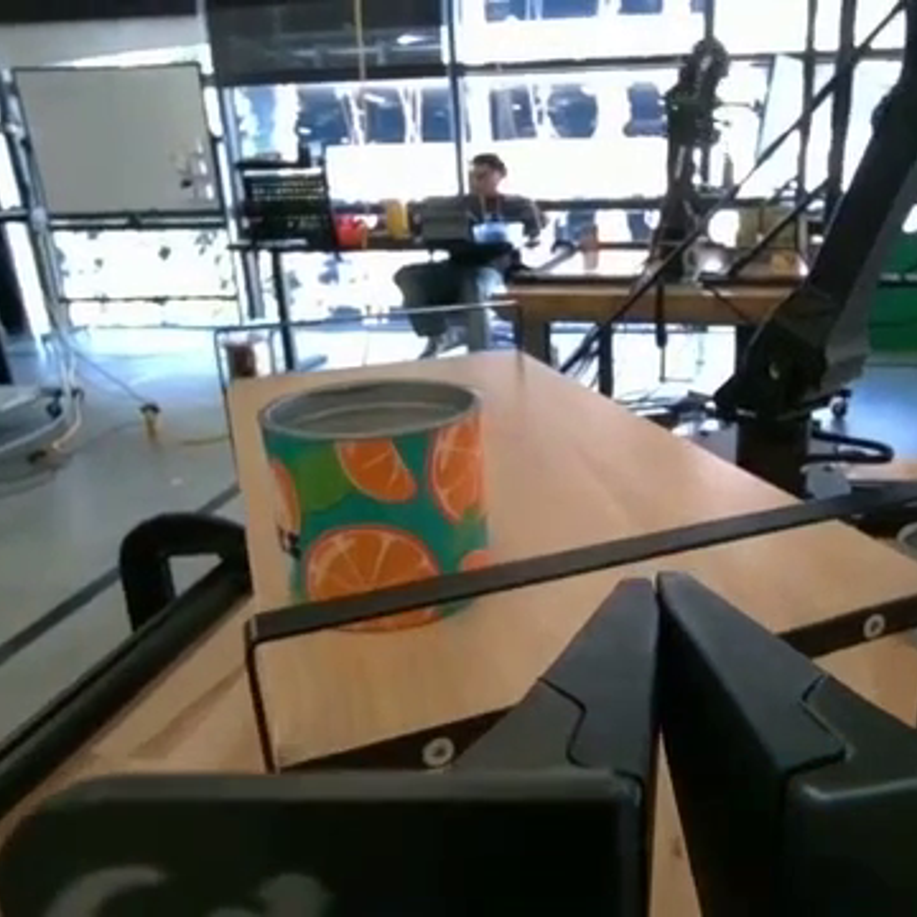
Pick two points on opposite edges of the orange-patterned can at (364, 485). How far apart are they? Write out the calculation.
Real size ≈ 5.5 cm
Edges: (281, 501), (479, 465)
Size in the image = √((479 - 281)² + (501 - 465)²) = 201 px
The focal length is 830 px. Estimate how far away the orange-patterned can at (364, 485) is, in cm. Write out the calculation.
Distance from the camera = focal length · real size / size in the image = 830 · 5.5 / 201 = 22.7 cm
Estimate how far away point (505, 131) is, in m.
4.093
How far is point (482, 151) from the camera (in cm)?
410.3
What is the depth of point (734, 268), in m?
1.984
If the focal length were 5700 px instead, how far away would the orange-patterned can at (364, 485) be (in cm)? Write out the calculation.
Distance from the camera = focal length · real size / size in the image = 5700 · 5.5 / 201 = 156.0 cm
